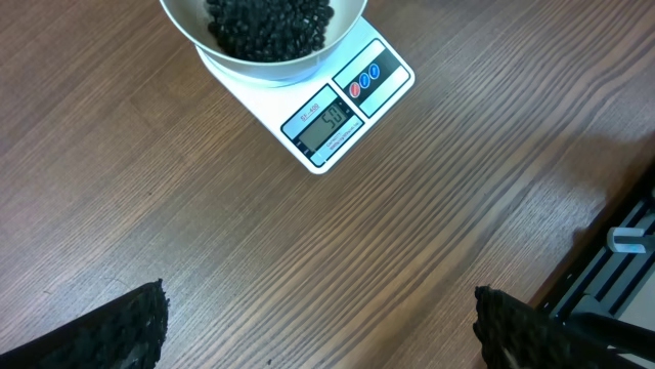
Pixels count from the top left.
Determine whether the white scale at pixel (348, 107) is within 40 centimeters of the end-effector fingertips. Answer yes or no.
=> yes
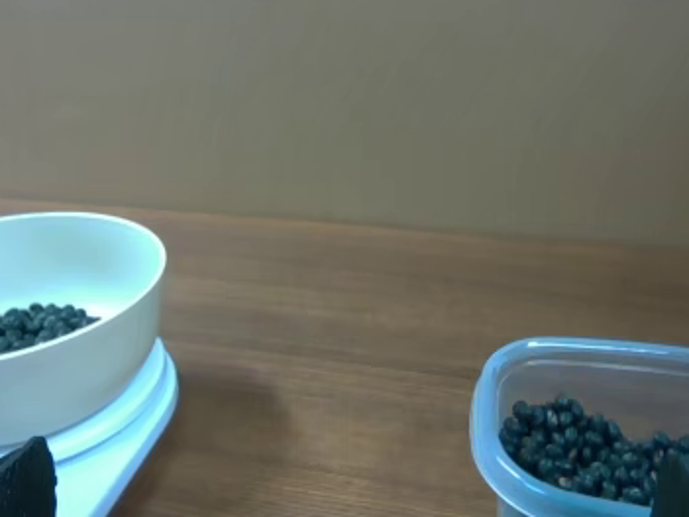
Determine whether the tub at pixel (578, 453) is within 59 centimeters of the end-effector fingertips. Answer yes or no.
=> yes
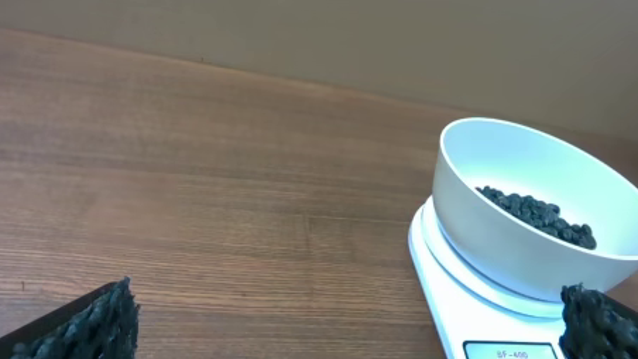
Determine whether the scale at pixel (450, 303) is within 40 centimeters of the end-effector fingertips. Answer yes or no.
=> yes
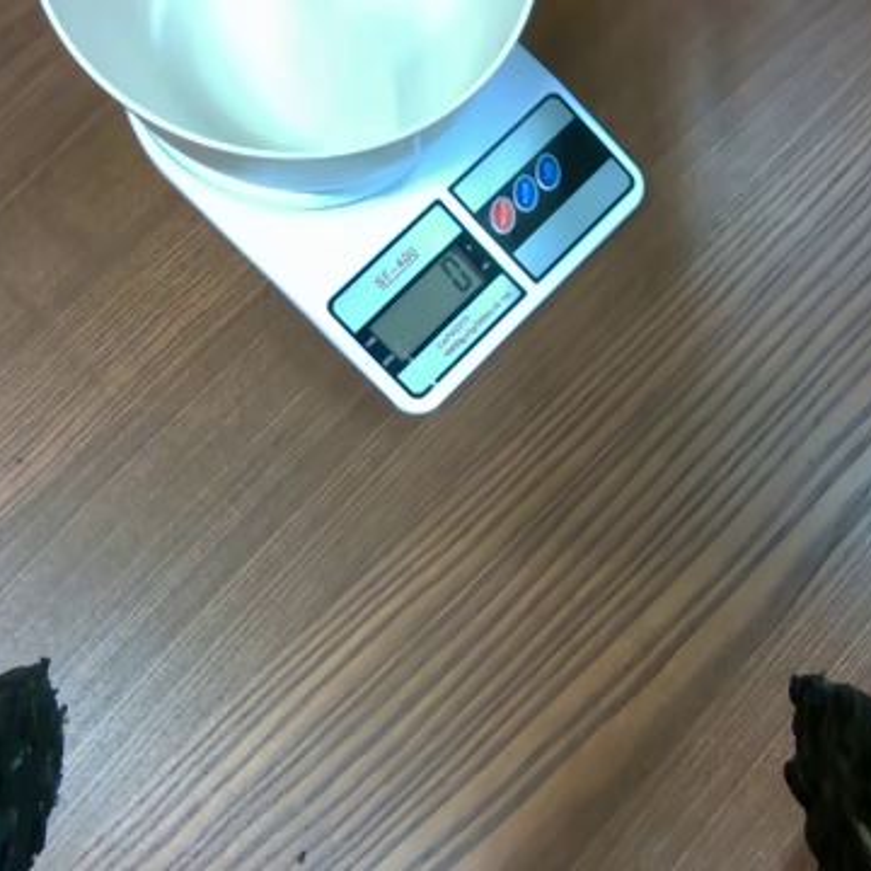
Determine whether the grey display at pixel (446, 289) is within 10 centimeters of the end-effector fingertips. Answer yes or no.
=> no
